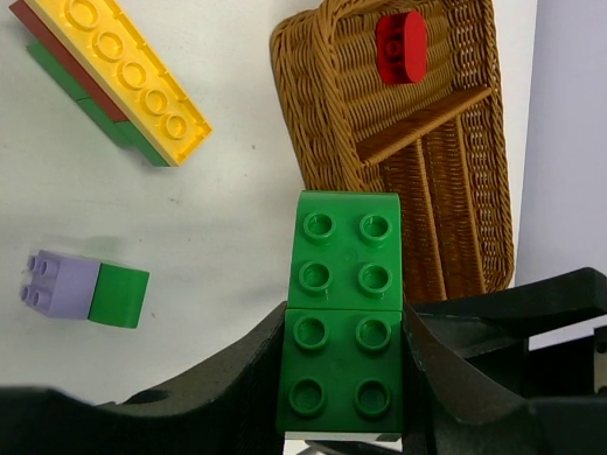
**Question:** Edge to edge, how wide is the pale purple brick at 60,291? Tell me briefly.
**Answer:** Best guess: 3.1 centimeters.

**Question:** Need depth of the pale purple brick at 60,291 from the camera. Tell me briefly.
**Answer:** 22.8 centimeters.

